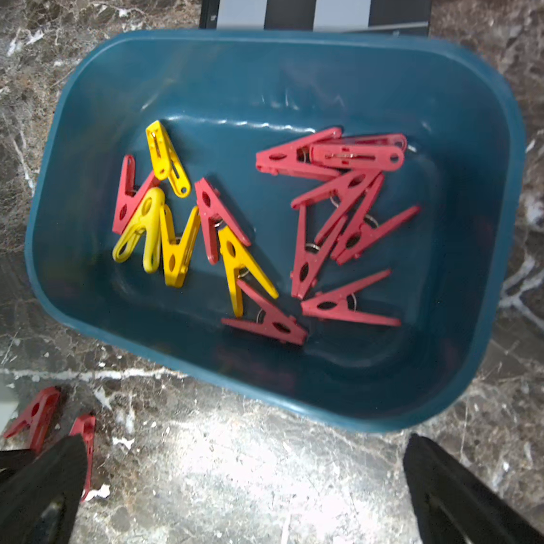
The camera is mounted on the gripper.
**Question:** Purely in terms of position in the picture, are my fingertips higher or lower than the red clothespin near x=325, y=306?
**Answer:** lower

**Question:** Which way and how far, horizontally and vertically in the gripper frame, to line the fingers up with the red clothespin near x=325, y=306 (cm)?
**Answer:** right 5.0, down 2.2

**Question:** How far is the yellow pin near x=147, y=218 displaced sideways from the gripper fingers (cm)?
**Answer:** left 6.9

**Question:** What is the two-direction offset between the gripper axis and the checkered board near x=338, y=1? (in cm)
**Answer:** right 5.6, up 13.4

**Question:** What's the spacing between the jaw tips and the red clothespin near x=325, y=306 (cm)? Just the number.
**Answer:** 11.9

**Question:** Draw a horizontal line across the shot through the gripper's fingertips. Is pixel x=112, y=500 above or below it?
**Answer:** below

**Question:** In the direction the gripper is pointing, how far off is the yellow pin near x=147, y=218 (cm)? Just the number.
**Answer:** 15.6

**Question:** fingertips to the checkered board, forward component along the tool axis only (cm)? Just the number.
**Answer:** 17.8

